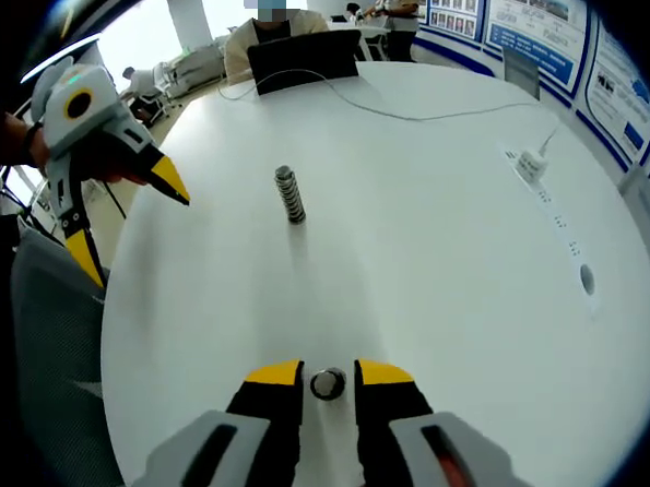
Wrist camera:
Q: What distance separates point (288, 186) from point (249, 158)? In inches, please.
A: 5.6 in.
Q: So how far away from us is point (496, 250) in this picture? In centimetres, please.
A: 17.3 cm.
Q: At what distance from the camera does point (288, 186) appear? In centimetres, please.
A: 16.5 cm.
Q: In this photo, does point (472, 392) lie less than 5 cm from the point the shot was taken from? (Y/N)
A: N.
